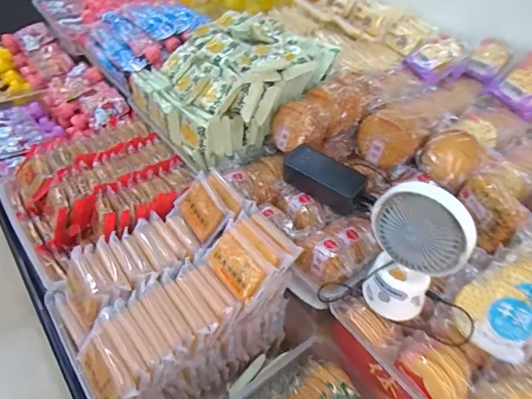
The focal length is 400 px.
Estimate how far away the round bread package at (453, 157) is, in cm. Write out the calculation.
Edges: (473, 135), (431, 179)
Real span ≈ 9.7 cm
Apparent span = √((473 − 431)² + (179 − 135)²) = 61 px
Depth = focal length × real span ÷ apparent span = 400 × 9.7 ÷ 61 = 63.6 cm
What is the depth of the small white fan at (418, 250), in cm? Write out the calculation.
Edges: (409, 180), (409, 320)
Real span ≈ 16.1 cm
Apparent span = 320 − 180 = 140 px
Depth = focal length × real span ÷ apparent span = 400 × 16.1 ÷ 140 = 46.0 cm
